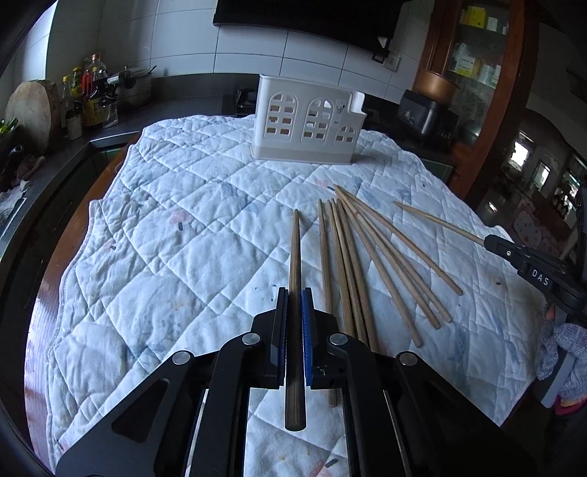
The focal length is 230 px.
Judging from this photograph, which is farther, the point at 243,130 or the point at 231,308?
the point at 243,130

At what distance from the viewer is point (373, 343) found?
163mm

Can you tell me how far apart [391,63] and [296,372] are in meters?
1.490

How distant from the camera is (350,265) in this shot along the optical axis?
21.9 centimetres

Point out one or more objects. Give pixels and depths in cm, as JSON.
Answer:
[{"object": "loose chopsticks", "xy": [348, 264], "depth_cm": 21.8}, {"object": "quilted cloth", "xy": [205, 257], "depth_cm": 20.2}, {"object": "white utensil holder", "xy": [309, 122], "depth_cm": 33.6}]

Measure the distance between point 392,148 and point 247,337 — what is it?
2.194 feet

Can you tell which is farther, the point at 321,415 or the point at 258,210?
the point at 258,210

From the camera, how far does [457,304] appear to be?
0.209m

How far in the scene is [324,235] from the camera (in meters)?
0.248

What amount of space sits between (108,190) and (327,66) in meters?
1.158

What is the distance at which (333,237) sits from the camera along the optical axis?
0.813ft

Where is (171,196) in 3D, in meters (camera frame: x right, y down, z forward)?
(-0.162, -0.053, 0.259)

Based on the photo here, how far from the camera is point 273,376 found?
0.212 ft

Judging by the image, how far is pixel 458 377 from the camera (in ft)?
0.464

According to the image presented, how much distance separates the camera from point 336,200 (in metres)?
0.314

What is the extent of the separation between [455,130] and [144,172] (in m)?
1.254

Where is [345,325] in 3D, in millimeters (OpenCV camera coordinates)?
(40, 73, 175)

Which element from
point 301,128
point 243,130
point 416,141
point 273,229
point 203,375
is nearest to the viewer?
point 203,375
